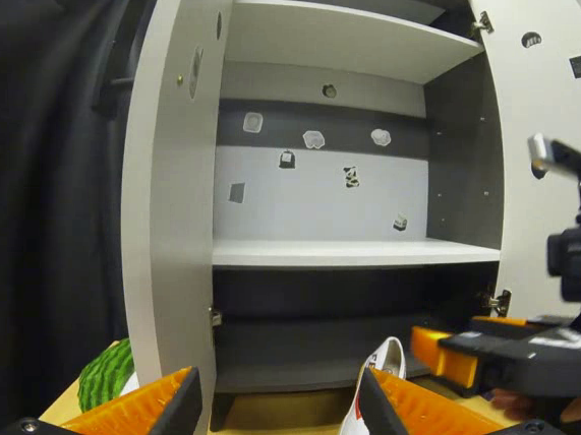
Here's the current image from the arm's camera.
As seen in the photo, which lies farther from the camera: the spot at pixel column 188, row 111 or the spot at pixel column 294, row 315? Answer in a sentence. -> Of the two, the spot at pixel column 188, row 111 and the spot at pixel column 294, row 315, the farther is the spot at pixel column 294, row 315.
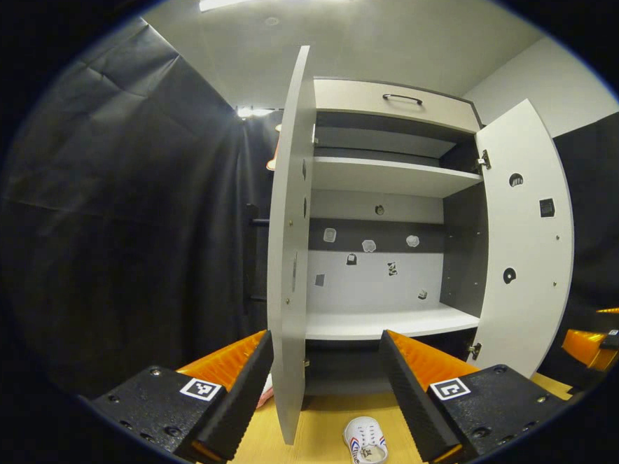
As seen in the photo, which lies farther from the camera: the spot at pixel column 186, row 134 or the spot at pixel column 253, row 197? Answer in a sentence. -> Of the two, the spot at pixel column 186, row 134 and the spot at pixel column 253, row 197, the farther is the spot at pixel column 253, row 197.
